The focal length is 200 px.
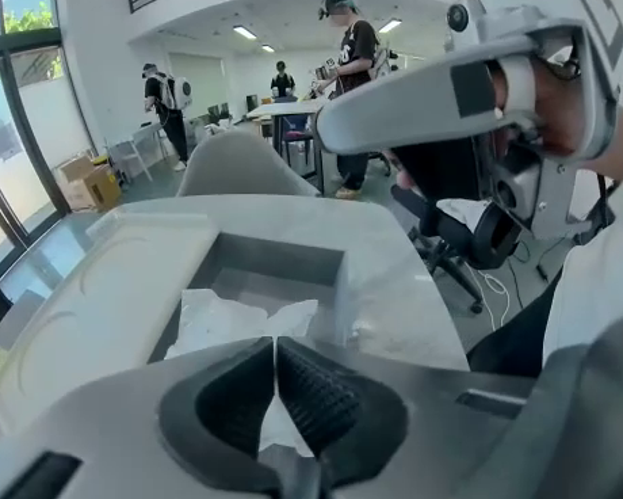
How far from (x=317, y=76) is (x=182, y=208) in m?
1.599

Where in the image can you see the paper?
[225, 316]

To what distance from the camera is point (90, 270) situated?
0.132 meters

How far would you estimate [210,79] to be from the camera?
3571 mm

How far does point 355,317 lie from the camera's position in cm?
20.6

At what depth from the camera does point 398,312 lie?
212 mm

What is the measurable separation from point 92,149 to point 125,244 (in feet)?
12.505

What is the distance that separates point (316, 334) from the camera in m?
0.194

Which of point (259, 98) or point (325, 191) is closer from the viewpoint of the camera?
point (325, 191)

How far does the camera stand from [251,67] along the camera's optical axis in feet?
12.288

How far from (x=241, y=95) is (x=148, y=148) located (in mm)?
3097

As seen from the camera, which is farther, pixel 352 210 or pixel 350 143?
pixel 352 210

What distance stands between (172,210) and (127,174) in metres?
3.245

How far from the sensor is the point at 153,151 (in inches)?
96.90

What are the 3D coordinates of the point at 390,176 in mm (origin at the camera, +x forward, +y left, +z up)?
(2267, -929, 818)

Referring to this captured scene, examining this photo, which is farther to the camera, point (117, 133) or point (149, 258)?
point (117, 133)

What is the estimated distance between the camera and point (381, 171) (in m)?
2.357

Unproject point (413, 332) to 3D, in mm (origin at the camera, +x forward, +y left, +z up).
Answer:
(195, -104, -83)
